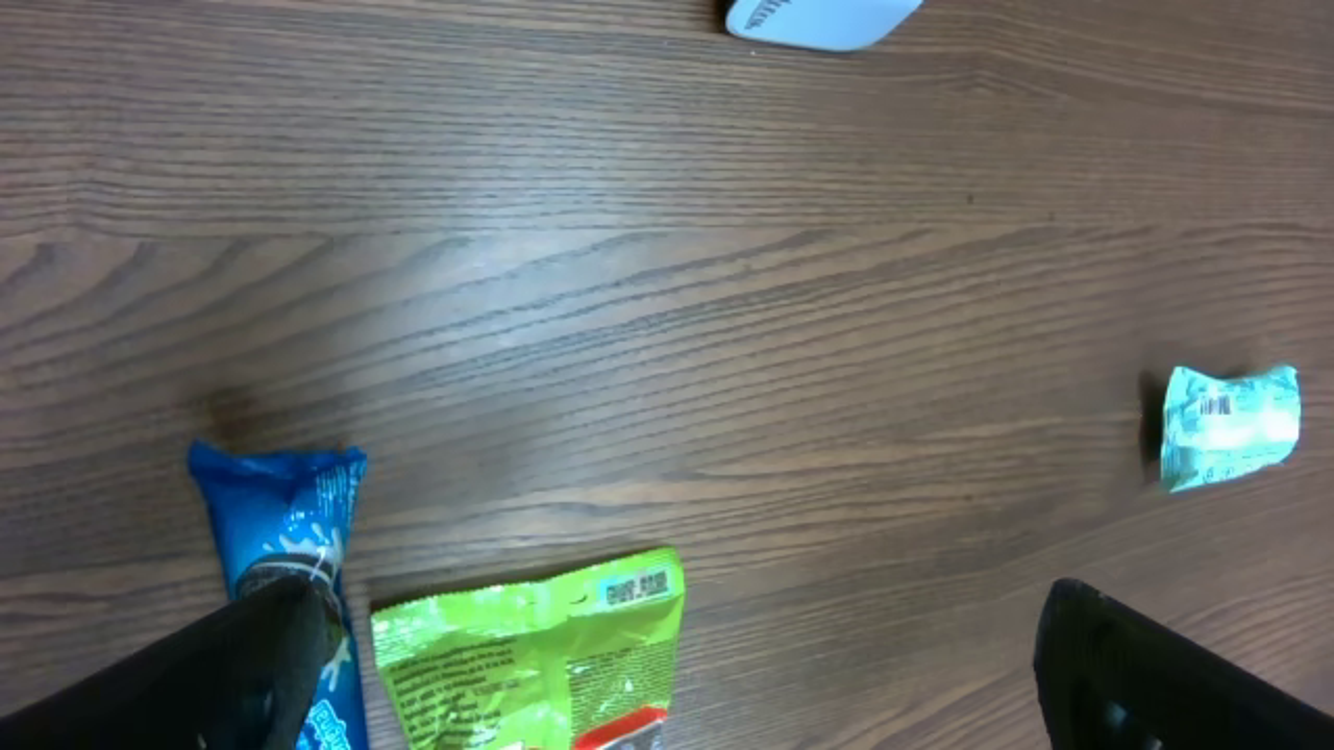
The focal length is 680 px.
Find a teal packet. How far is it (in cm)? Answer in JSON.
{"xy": [1232, 423], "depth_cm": 45.1}
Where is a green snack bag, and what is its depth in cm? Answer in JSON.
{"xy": [530, 657], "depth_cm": 30.4}
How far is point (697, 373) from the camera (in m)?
0.342
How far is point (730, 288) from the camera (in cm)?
34.6
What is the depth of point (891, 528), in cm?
39.3
